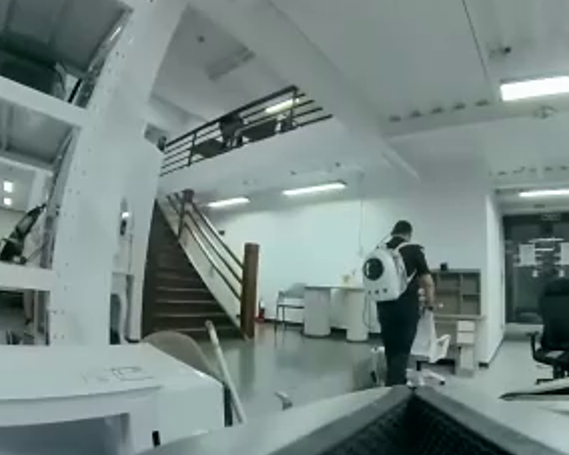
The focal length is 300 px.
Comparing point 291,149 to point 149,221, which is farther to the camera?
point 291,149

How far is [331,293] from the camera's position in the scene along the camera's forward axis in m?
4.385

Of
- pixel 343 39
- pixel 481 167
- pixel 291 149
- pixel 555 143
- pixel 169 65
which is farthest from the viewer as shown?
pixel 169 65

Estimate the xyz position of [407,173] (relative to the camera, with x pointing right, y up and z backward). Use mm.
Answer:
(1598, 754, -3800)

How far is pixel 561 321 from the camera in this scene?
190.8cm

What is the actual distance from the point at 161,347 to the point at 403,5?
236.6cm

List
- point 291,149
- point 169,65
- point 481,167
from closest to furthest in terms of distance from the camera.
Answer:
point 481,167 → point 291,149 → point 169,65

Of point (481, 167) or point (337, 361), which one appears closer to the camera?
point (337, 361)

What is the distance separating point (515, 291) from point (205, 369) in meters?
4.900

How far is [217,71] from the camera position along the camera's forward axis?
612.3 centimetres

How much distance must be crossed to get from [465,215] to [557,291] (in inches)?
62.80

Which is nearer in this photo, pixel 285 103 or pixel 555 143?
pixel 555 143

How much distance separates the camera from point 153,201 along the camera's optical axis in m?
3.330

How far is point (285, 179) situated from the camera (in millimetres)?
5135

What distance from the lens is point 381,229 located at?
13.529 feet

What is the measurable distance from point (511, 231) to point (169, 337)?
523.4cm

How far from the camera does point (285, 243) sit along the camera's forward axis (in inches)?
199.34

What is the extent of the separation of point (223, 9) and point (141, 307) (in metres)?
2.650

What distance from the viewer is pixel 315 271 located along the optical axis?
464.6 centimetres

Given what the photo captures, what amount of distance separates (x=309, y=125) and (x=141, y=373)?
362.5cm

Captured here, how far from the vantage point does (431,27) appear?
174.2 centimetres

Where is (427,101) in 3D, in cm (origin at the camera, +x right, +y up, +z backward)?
(128.9, 125.9, -257.8)

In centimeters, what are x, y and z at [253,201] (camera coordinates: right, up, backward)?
(-55.4, 45.9, -564.8)
